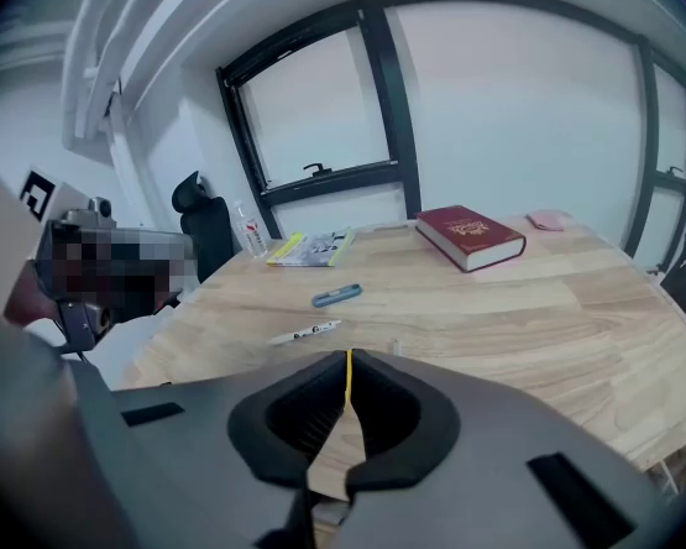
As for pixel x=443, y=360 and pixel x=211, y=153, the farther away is pixel x=211, y=153.
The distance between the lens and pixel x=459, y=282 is 33.6 cm.
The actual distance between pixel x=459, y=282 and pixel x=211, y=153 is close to 122.6 cm.
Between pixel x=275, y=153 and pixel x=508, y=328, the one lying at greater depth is pixel x=275, y=153.
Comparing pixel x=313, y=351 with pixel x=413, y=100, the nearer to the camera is pixel x=313, y=351.
